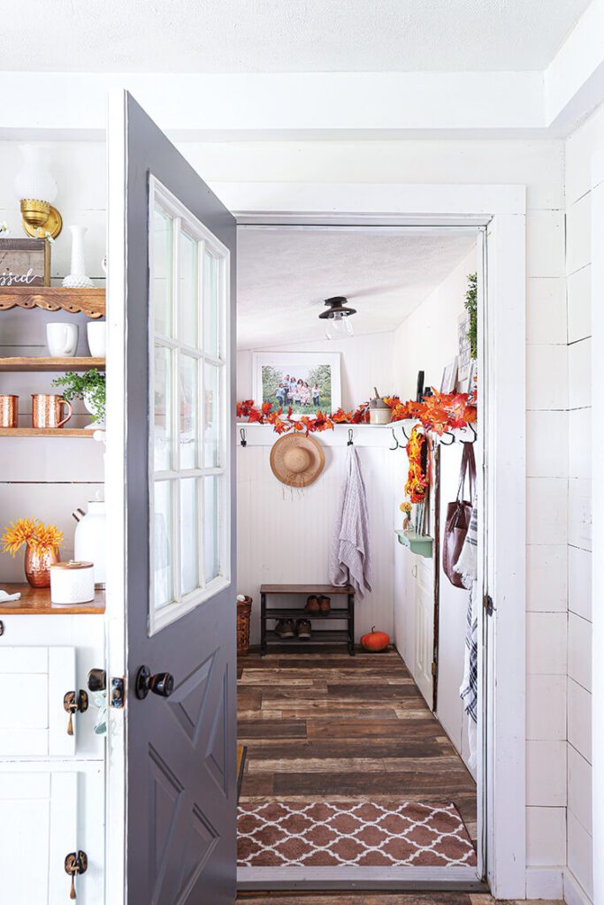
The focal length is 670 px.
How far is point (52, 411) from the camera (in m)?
1.923
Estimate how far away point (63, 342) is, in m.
1.887
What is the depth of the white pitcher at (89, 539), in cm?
190.2
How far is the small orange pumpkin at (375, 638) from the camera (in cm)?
505.9
